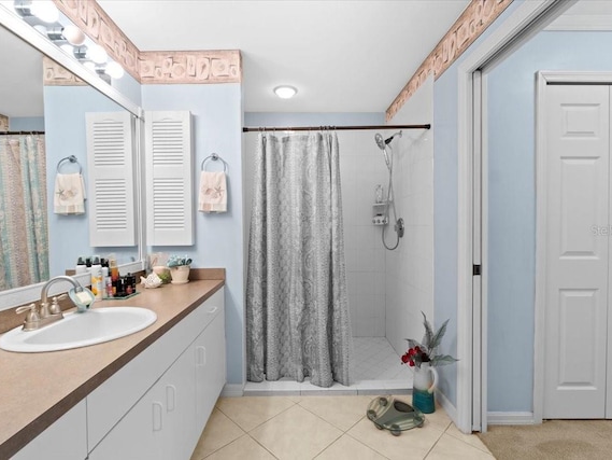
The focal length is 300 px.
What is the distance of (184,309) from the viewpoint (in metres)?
1.35

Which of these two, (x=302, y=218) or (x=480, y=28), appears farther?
(x=302, y=218)

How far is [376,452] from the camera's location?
5.26 feet

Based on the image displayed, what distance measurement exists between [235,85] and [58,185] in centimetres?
126

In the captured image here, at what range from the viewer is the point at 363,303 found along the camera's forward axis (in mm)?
3343

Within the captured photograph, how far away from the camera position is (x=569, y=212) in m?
1.81

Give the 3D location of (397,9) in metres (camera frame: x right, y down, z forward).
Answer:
(0.51, -1.24, 1.70)

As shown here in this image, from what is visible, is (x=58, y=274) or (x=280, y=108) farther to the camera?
(x=280, y=108)

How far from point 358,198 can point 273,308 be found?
5.36 feet

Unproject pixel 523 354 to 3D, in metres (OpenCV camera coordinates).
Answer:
(1.29, 0.74, 1.80)

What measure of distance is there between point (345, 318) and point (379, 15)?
1965 millimetres

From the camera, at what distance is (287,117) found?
10.8 ft

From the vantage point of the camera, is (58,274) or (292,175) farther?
(292,175)

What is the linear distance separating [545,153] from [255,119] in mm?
2588

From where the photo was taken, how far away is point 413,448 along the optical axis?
5.38 feet

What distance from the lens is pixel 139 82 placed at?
2.08 m

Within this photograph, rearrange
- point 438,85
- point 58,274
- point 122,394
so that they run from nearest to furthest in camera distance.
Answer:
point 122,394, point 58,274, point 438,85

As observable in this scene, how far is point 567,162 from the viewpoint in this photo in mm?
1809

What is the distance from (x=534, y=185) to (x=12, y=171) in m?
2.56

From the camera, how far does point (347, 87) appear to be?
270 cm

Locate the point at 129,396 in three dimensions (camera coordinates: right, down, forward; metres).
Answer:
(-0.54, 0.51, 0.91)

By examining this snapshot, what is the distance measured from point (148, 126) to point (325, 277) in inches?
64.4

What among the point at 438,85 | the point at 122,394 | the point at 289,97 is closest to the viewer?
the point at 122,394
